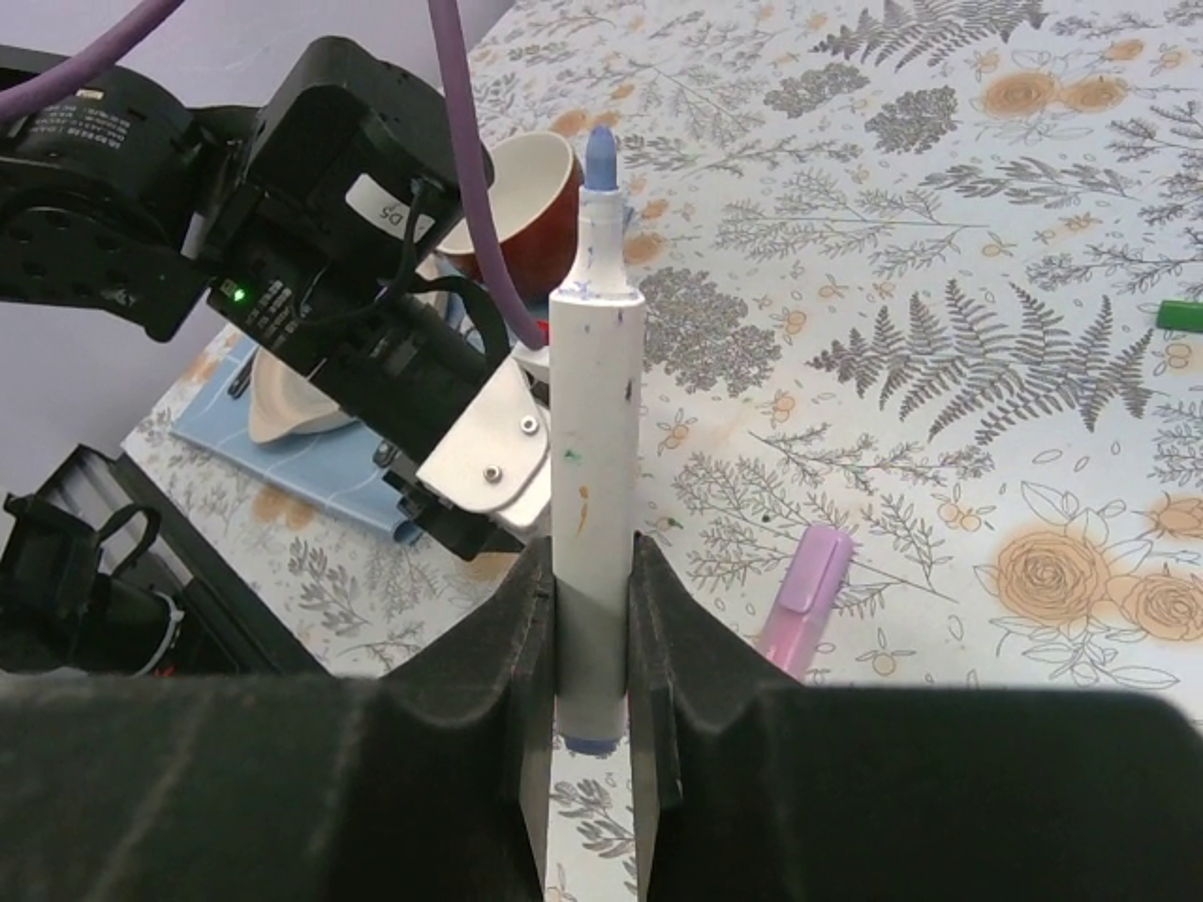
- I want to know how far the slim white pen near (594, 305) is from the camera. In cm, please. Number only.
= 9.5
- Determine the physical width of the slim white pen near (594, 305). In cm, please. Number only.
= 1.3
